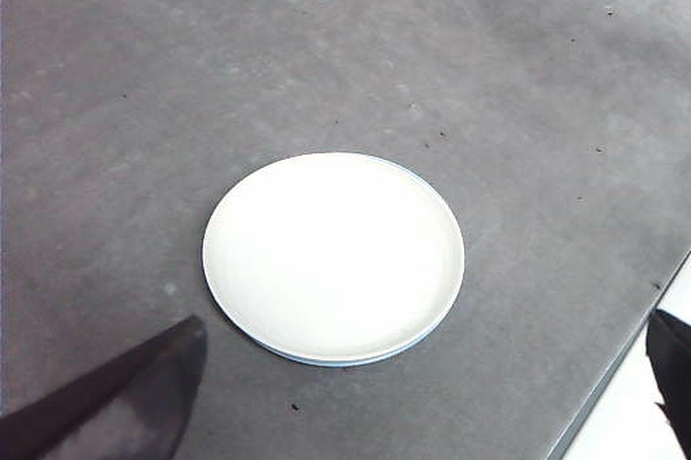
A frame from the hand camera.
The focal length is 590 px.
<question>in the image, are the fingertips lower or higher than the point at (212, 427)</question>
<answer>higher</answer>
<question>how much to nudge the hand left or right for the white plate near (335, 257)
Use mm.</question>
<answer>80 left</answer>
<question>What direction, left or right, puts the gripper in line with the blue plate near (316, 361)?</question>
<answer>left</answer>
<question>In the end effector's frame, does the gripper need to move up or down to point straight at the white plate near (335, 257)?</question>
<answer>down</answer>
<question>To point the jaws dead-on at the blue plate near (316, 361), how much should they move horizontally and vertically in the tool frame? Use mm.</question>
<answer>83 left, 199 down</answer>
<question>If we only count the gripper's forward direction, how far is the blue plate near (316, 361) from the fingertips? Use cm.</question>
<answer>25.6</answer>
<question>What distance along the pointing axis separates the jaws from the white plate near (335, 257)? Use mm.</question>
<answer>338</answer>
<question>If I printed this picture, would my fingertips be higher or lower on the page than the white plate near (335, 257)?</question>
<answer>lower</answer>
